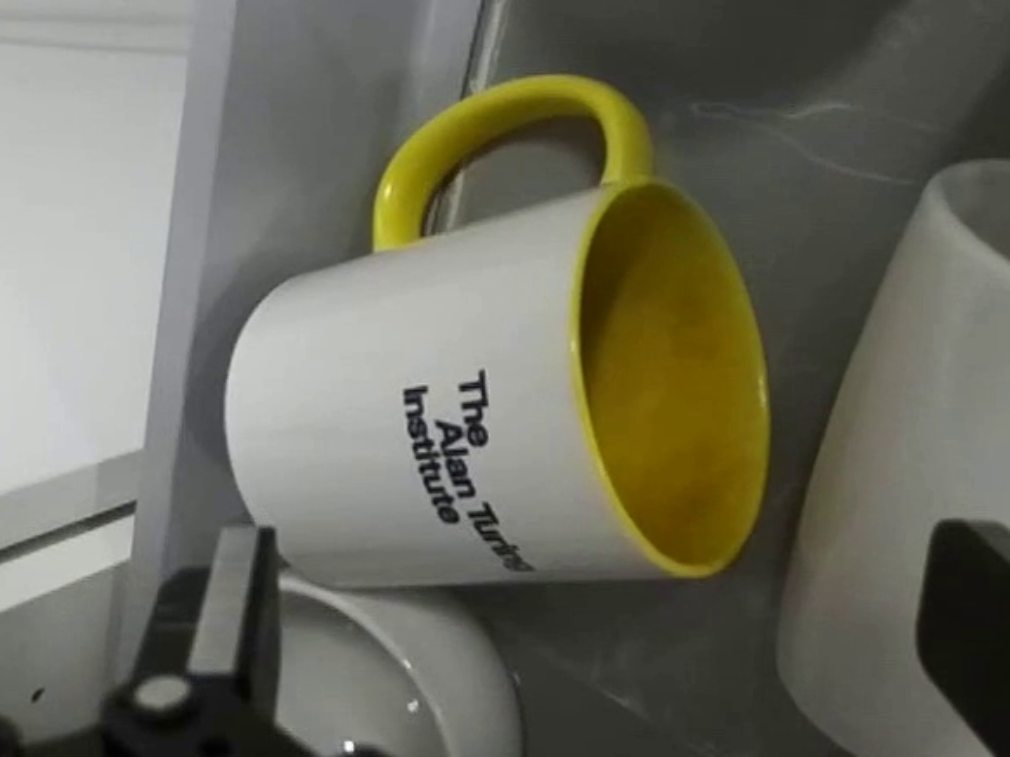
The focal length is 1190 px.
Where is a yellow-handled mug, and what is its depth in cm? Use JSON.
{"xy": [498, 414], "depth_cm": 22.3}
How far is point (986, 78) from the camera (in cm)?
23.0
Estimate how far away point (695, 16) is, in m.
0.263
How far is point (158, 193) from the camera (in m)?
0.605
